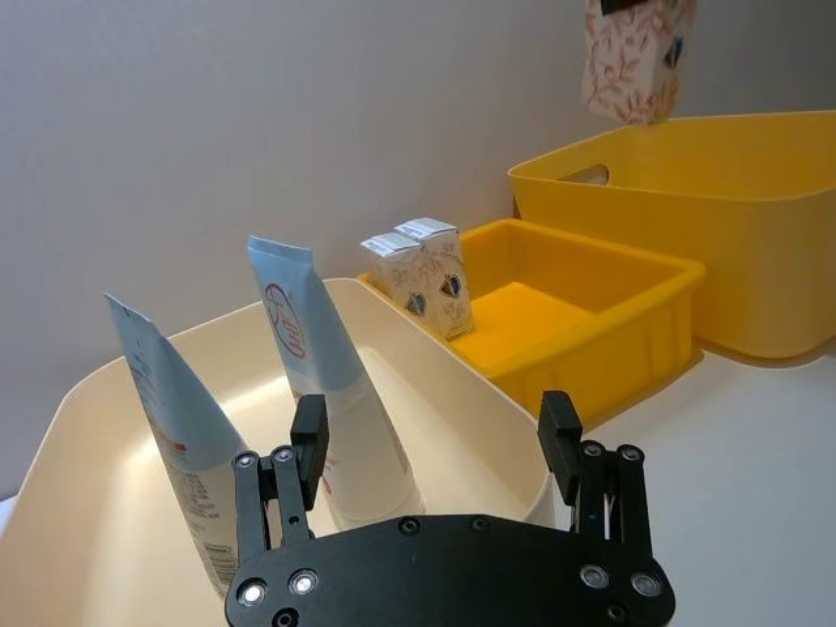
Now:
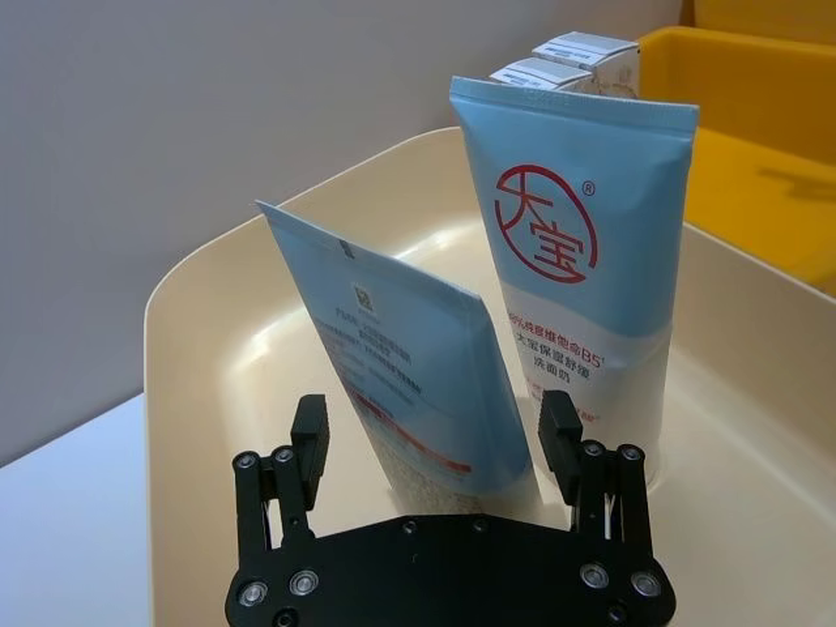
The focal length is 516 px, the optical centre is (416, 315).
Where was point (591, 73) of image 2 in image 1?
[419, 244]
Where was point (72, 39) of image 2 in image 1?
[54, 207]
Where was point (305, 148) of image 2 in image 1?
[217, 288]
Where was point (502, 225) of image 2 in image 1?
[275, 326]
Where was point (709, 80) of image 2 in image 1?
[532, 254]
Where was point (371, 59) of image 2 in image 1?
[272, 229]
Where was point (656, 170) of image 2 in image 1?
[303, 283]
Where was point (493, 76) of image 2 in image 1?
[362, 243]
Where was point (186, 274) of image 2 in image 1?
[107, 377]
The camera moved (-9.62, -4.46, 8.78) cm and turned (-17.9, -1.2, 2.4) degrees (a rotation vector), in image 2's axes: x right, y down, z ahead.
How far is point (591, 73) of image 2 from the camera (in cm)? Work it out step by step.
Match in image 1: (419, 244)
Lens distortion: small
With the camera's turn undone = (419, 244) rotated by (17.9, 1.2, -2.4) degrees = (424, 66)
Shift in x = 424 - 591 = -167 px
Pixels from centre = 424 - 416 = 8 px
Depth = (focal length × move right - pixels from centre × move ahead) / shift = (516 × (-9.62) - 8 × 8.78) / (-167) = (-4963.92 - 70.24) / (-167) = -5034.16 / (-167) = 30.1 cm
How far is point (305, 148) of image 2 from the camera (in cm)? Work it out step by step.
Match in image 1: (217, 288)
Lens distortion: small
With the camera's turn undone = (217, 288) rotated by (17.9, 1.2, -2.4) degrees = (212, 128)
Shift in x = 212 - 305 = -93 px
Pixels from centre = 212 - 416 = -204 px
Depth = (focal length × move right - pixels from centre × move ahead) / shift = (516 × (-9.62) - (-204) × 8.78) / (-93) = (-4963.92 - (-1791.12)) / (-93) = -3172.8 / (-93) = 34.1 cm
